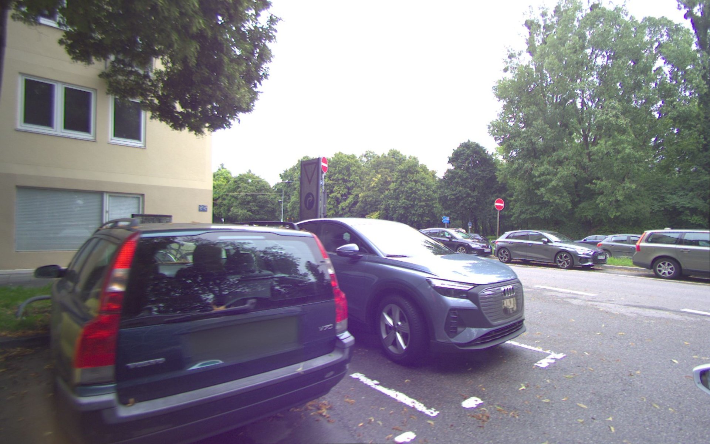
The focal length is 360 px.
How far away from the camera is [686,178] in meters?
38.8

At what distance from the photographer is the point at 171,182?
1174cm

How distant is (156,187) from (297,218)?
18.7 ft

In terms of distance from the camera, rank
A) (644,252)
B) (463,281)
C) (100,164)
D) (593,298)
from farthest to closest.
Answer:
(644,252) > (100,164) > (593,298) > (463,281)

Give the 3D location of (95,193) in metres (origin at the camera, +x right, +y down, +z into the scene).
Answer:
(-7.55, -0.87, 10.49)

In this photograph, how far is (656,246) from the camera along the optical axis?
1148 centimetres

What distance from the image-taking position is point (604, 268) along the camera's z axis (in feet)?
45.8

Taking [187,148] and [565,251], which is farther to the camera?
[565,251]

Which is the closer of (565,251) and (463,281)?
(463,281)

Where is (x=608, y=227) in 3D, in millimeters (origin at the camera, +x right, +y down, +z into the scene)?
(29345, 287, 42626)

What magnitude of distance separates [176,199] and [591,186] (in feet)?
145

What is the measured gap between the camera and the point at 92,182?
408 inches

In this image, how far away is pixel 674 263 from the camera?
36.7ft

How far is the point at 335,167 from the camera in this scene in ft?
252

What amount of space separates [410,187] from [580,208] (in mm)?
26512

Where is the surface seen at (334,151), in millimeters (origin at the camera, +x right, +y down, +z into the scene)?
(-5072, -15247, 79307)

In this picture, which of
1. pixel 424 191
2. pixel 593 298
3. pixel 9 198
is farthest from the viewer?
pixel 424 191

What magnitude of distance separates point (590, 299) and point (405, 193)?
2195 inches

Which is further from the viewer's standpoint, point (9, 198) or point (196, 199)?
point (196, 199)

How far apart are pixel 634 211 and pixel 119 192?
4761 centimetres

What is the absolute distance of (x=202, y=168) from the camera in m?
12.4

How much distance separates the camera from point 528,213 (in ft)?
158

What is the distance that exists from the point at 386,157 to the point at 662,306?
227ft
